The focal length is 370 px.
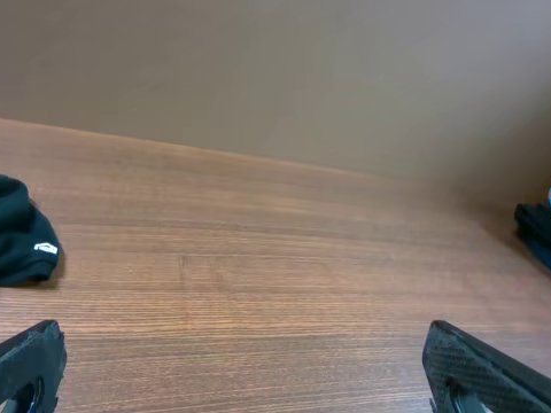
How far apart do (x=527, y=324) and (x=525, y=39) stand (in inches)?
18.87

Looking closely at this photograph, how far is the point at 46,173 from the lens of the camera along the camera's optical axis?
1.384 feet

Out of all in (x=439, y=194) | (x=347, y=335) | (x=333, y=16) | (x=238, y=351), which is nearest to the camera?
(x=238, y=351)

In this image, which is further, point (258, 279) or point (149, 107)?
point (149, 107)

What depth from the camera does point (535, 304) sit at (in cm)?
50.8

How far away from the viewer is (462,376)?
83 millimetres

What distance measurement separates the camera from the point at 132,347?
27.0 cm

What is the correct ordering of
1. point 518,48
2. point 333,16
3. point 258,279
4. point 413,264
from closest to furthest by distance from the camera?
point 258,279 < point 413,264 < point 333,16 < point 518,48

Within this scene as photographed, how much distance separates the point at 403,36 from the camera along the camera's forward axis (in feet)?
1.942

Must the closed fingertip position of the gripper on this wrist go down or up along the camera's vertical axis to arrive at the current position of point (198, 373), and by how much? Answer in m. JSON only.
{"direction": "down", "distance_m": 0.089}

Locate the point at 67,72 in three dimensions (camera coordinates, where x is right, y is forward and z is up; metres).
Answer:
(-0.286, 0.489, 0.184)

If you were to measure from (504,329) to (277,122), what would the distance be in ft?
1.384

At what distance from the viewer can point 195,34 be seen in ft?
1.665

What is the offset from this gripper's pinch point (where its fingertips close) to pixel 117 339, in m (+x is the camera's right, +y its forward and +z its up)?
(-0.111, 0.177, -0.066)

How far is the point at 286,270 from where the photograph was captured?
406 mm

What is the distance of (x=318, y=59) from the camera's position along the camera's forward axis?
0.577 m

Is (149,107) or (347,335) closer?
(347,335)

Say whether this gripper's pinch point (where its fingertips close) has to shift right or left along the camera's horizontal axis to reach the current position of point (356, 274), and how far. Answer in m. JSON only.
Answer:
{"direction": "right", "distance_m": 0.101}

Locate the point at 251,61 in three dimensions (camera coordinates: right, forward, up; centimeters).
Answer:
(-3.6, 55.1, 21.5)

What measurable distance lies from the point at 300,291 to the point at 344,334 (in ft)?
0.197

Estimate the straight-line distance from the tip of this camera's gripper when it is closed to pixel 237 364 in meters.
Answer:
0.213

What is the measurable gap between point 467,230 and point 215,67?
49.2 cm

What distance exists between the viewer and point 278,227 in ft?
1.559

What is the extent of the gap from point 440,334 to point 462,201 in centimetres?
75.6

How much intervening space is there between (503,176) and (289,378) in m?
0.766

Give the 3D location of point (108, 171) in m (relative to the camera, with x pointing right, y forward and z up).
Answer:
(-0.217, 0.469, 0.046)
